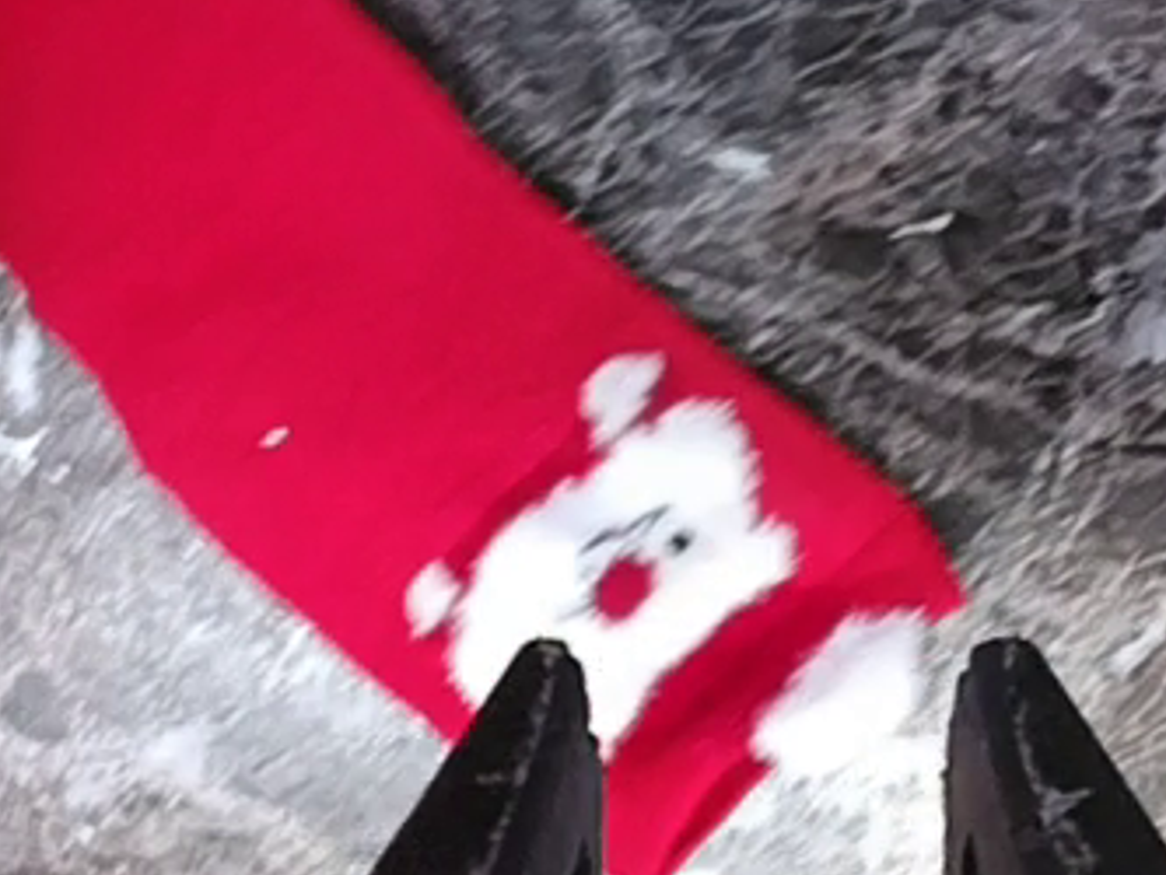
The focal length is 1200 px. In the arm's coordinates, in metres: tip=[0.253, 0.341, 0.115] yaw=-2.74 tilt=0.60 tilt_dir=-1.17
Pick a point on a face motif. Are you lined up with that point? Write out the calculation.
Face motif: at (646, 551)
Where the gripper would land if lowered vertically: (782, 463)
Error right in the picture ≈ -0.020 m
Error up in the picture ≈ -0.013 m
Picture right, in the arm's axes = (cos(yaw), sin(yaw)) = (cos(-2.74), sin(-2.74)) = (-0.920, -0.391)
Picture up, in the arm's axes = (-sin(yaw), cos(yaw)) = (0.391, -0.920)
Move = error right · picture right + error up · picture up = -0.020 · (-0.920, -0.391) + (-0.013) · (0.391, -0.920) = (0.013, 0.020) m
Target = tip + move = (0.253, 0.341) + (0.013, 0.020) = (0.266, 0.361) m
Distance to move = √(0.013² + 0.020²) = 0.024 m
Lined up (within 0.02 m)? 0.024 ≥ 0.02, so no
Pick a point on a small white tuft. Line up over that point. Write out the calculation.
Small white tuft: at (856, 691)
Where the gripper would land if lowered vertically: (782, 463)
Error right in the picture ≈ 0.012 m
Error up in the picture ≈ -0.036 m
Picture right, in the arm's axes = (cos(yaw), sin(yaw)) = (cos(-2.74), sin(-2.74)) = (-0.920, -0.391)
Picture up, in the arm's axes = (-sin(yaw), cos(yaw)) = (0.391, -0.920)
Move = error right · picture right + error up · picture up = 0.012 · (-0.920, -0.391) + (-0.036) · (0.391, -0.920) = (-0.025, 0.028) m
Target = tip + move = (0.253, 0.341) + (-0.025, 0.028) = (0.228, 0.369) m
Distance to move = √((-0.025)² + 0.028²) = 0.038 m
Lined up before the move (within 0.02 m)? 0.038 ≥ 0.02, so no
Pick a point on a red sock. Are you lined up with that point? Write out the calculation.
Red sock: at (390, 376)
Where the gripper would land if lowered vertically: (782, 463)
Error right in the picture ≈ -0.060 m
Error up in the picture ≈ 0.013 m
Picture right, in the arm's axes = (cos(yaw), sin(yaw)) = (cos(-2.74), sin(-2.74)) = (-0.920, -0.391)
Picture up, in the arm's axes = (-sin(yaw), cos(yaw)) = (0.391, -0.920)
Move = error right · picture right + error up · picture up = -0.060 · (-0.920, -0.391) + 0.013 · (0.391, -0.920) = (0.060, 0.012) m
Target = tip + move = (0.253, 0.341) + (0.060, 0.012) = (0.313, 0.353) m
Distance to move = √(0.060² + 0.012²) = 0.061 m
Lined up (within 0.02 m)? 0.061 ≥ 0.02, so no
